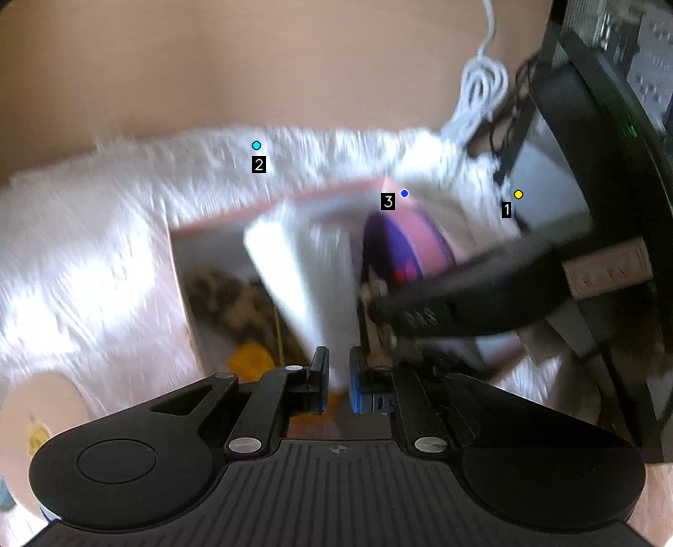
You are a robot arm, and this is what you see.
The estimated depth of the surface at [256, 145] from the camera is 26.9 cm.
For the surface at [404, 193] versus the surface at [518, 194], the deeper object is the surface at [518, 194].
